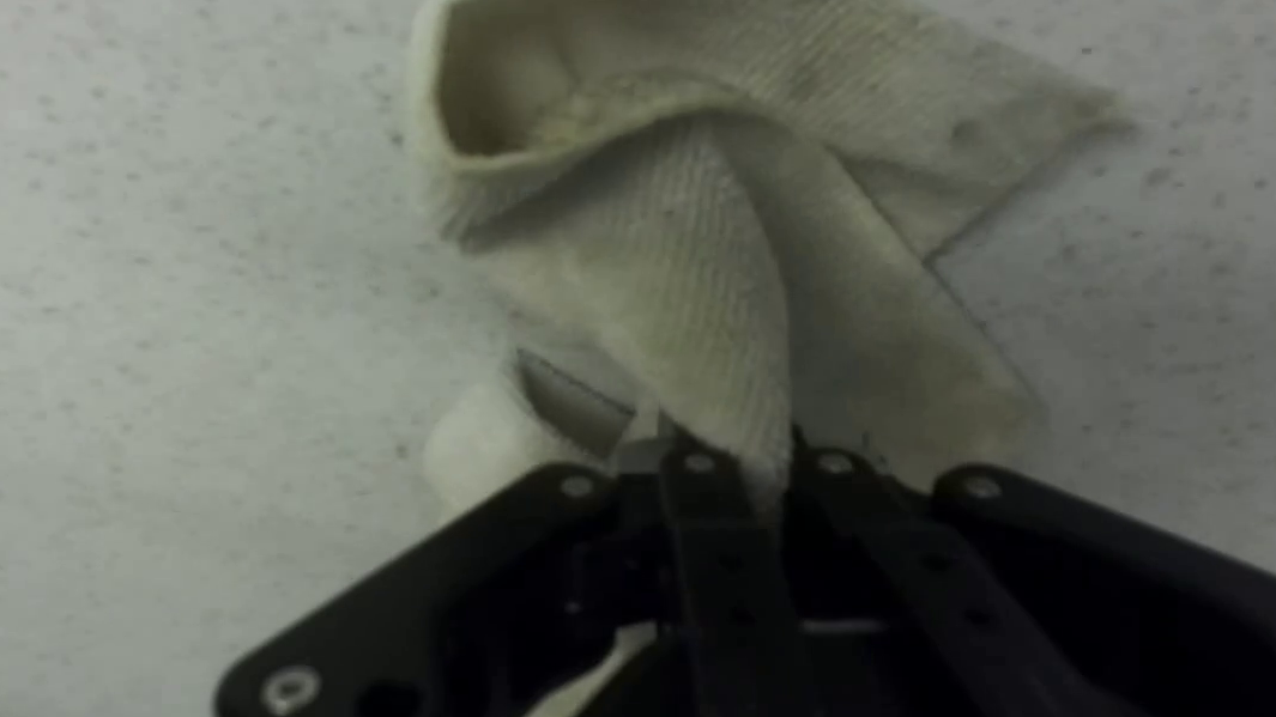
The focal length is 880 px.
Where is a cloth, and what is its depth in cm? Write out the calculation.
Pixel: (718, 133)
Edge pixels: (411, 45), (965, 313)
Size in the image = √((965 − 411)² + (313 − 45)²) = 615 px
Real size ≈ 11.5 cm
Distance = focal length × real size ÷ size in the image = 880 × 11.5 ÷ 615 = 16.5 cm
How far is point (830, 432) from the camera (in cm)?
18.3
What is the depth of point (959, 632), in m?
0.086
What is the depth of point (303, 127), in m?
0.162
